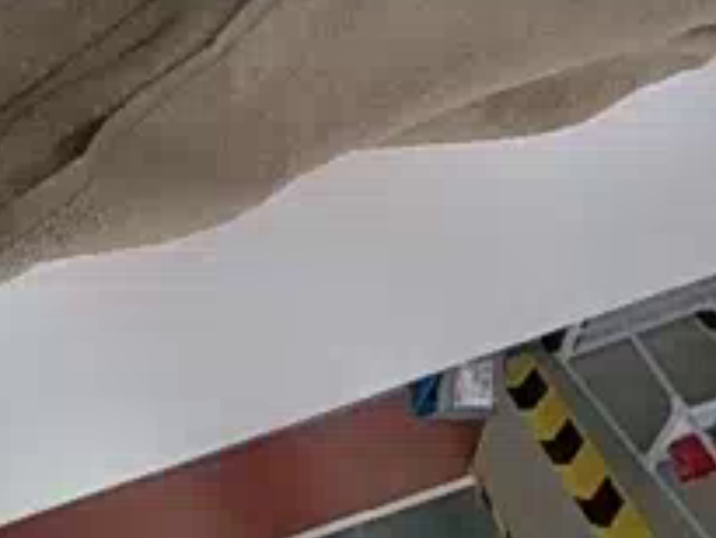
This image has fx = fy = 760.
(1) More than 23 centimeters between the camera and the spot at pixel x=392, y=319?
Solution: Yes
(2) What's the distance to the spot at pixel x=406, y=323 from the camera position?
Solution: 53 centimeters
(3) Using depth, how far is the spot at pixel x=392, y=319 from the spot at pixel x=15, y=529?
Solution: 209 centimeters
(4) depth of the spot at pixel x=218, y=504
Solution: 252 centimeters
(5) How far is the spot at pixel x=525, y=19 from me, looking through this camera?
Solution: 34 centimeters
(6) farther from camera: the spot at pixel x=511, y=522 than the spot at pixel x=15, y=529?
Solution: Yes
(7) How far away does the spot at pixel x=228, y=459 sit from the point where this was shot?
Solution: 232 centimeters
